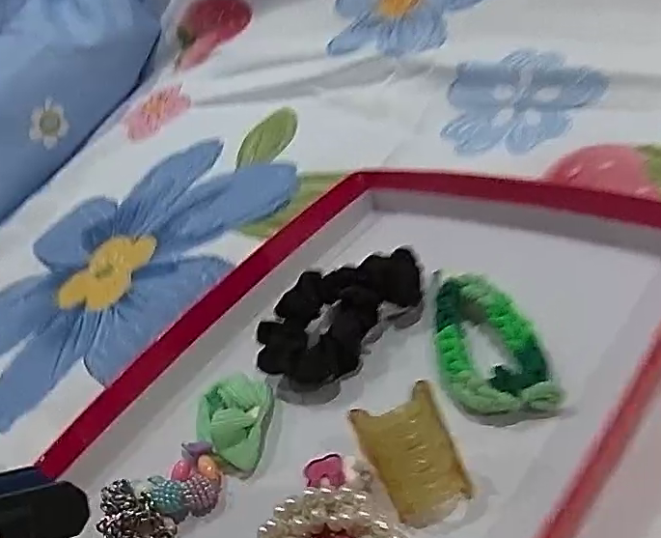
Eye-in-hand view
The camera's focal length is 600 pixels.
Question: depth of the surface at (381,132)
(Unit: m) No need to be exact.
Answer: 0.41m

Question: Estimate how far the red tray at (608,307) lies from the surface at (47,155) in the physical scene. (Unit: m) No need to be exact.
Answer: 0.57m

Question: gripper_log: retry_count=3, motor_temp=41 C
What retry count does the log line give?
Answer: 3 retries

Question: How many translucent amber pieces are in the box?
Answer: There is one translucent amber piece in the box.

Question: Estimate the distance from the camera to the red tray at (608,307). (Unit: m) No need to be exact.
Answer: 0.23m

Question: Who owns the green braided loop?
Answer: The photo can't tell us who owns it.

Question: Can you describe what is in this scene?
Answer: A shallow white box with a red rim sits on white fabric printed with blue and pink flowers. Inside are what look like hair accessories and beaded jewellery, including a ruffled black band, a green braided loop, a pale green folded piece, a translucent amber piece and some pearl-like beads. Part of a blue fabric item shows at the upper left, and a dark object pokes in at the lower left edge.

